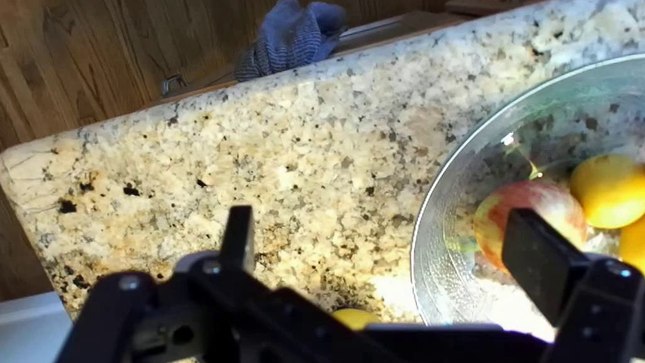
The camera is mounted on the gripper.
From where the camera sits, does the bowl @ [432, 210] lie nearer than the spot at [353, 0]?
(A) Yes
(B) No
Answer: (A) Yes
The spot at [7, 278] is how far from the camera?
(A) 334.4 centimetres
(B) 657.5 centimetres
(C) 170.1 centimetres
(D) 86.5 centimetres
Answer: (C) 170.1 centimetres
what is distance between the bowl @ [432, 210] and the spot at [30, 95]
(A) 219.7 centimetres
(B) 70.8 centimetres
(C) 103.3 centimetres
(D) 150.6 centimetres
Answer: (D) 150.6 centimetres
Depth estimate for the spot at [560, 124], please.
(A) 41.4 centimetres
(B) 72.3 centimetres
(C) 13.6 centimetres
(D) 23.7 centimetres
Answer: (A) 41.4 centimetres
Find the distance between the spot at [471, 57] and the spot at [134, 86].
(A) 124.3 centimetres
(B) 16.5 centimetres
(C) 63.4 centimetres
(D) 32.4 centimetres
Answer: (A) 124.3 centimetres
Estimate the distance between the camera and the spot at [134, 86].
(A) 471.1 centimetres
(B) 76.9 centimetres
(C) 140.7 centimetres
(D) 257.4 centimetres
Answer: (C) 140.7 centimetres
